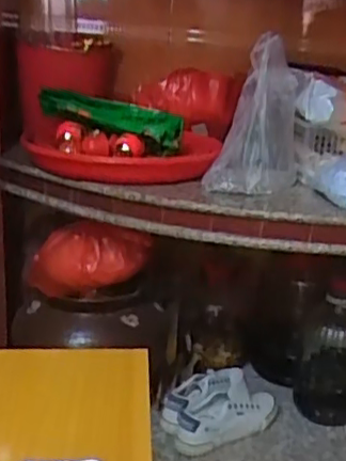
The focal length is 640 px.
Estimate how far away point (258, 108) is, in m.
0.978
